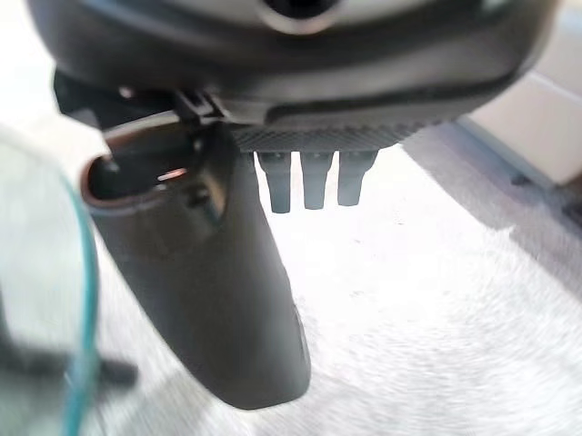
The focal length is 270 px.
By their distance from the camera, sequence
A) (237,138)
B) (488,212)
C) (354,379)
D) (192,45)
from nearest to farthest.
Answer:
(192,45) → (237,138) → (354,379) → (488,212)

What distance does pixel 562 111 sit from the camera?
0.43 metres

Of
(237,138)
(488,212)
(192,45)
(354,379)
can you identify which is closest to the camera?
(192,45)

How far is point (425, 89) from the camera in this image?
0.169 ft

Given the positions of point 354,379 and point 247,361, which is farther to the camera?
point 354,379

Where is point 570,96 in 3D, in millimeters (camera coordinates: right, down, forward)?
(431, -199, 412)

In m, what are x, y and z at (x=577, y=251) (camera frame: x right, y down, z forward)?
(0.501, 0.045, 0.470)

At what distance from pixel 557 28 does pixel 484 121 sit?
7.40 inches

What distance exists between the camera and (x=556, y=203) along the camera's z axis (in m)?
0.54

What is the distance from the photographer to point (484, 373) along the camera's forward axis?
0.38 metres

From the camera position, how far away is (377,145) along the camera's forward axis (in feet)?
0.24

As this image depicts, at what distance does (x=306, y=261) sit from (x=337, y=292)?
8.5 cm

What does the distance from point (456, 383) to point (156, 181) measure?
464mm

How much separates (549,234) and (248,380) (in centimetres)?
63.9

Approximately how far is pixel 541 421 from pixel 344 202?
1.463 feet

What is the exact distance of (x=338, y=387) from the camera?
15.23 inches

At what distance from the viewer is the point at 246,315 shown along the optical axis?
7.5 centimetres

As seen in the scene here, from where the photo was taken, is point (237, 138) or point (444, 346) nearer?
point (237, 138)

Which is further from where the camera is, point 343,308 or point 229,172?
point 343,308

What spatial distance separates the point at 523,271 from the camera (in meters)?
0.46

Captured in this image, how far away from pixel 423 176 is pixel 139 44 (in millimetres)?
674

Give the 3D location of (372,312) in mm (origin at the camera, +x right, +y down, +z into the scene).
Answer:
(134, 142, 447)

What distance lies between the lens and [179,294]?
0.07m
